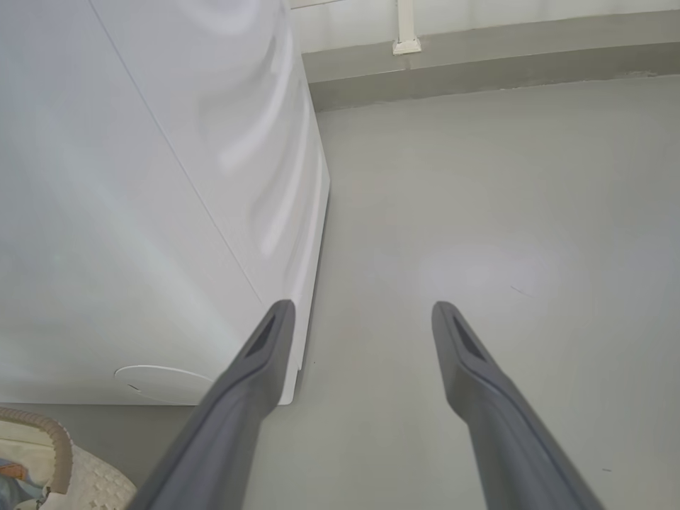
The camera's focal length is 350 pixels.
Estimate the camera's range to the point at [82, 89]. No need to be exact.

Roughly 0.14 m

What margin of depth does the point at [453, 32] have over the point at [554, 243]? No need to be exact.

Roughly 0.39 m

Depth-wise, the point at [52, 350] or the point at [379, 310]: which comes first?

The point at [52, 350]

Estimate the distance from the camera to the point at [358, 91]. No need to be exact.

Roughly 0.81 m

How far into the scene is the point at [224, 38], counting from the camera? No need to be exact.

Roughly 0.26 m

